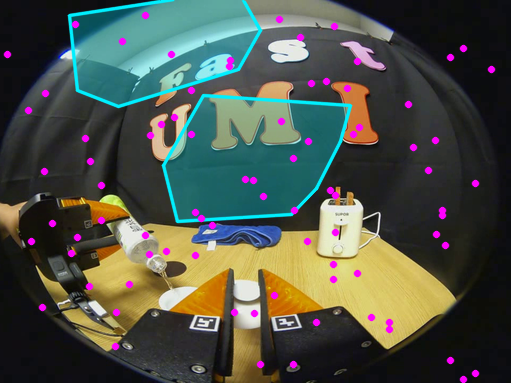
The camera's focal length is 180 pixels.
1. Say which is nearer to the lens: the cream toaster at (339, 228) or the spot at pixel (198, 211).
the cream toaster at (339, 228)
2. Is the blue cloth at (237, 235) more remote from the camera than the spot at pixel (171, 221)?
nope
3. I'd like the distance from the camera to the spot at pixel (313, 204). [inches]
approximately 23.3 in
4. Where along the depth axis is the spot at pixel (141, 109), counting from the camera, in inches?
approximately 31.8 in
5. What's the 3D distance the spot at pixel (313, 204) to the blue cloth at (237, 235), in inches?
approximately 11.8 in
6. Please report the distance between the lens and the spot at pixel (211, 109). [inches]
approximately 26.1 in
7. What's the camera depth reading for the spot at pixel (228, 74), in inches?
approximately 24.7 in
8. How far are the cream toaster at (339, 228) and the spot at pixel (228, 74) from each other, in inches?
approximately 33.8 in
